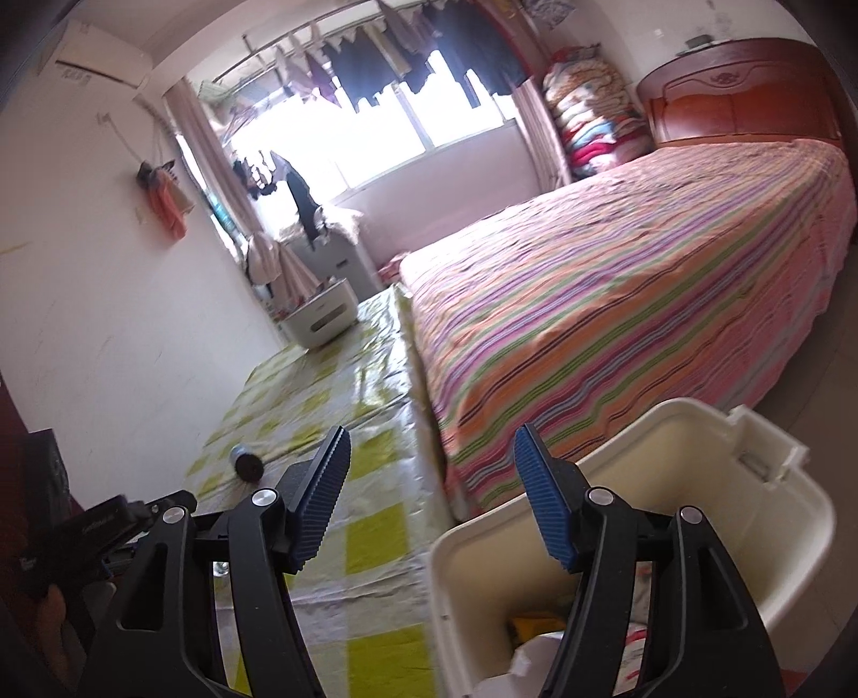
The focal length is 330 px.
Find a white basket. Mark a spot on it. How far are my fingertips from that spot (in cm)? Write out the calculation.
Where the fingertips would meet: at (434, 443), depth: about 12.9 cm
White basket: at (322, 314), depth: about 79.4 cm
Ahead = object depth - fingertip depth = 79.4 - 12.9 = 66.5 cm
Right of the fingertips: about -27.4 cm
Down from the fingertips: about -13.2 cm
Straight-line distance = sqrt(ahead^2 + right^2 + down^2) = sqrt(66.5^2 + (-27.4)^2 + (-13.2)^2) = 73.1 cm
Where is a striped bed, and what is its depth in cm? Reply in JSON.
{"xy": [644, 322], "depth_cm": 32.5}
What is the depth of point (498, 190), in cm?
262.3
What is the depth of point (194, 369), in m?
0.950
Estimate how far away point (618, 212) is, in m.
0.636
